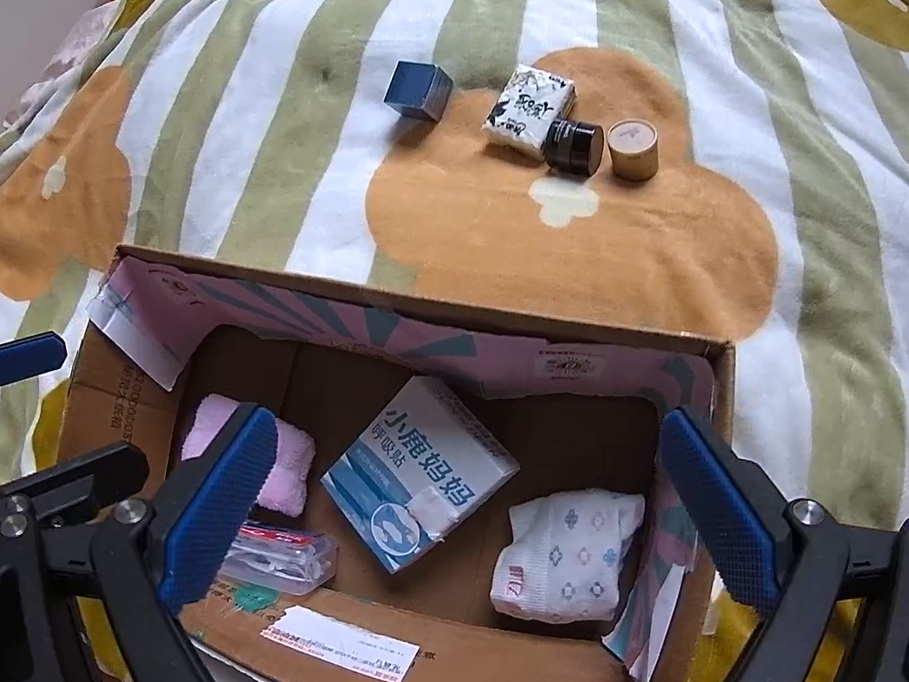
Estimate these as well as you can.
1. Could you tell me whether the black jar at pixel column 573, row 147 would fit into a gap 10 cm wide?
yes
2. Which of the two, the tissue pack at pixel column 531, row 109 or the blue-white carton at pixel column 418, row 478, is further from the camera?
tissue pack
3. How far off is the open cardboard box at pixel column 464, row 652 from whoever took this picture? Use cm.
16.6
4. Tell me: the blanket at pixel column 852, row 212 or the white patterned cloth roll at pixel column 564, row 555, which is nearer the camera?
white patterned cloth roll
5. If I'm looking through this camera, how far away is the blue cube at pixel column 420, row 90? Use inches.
13.3
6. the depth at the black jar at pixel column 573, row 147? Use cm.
29.7
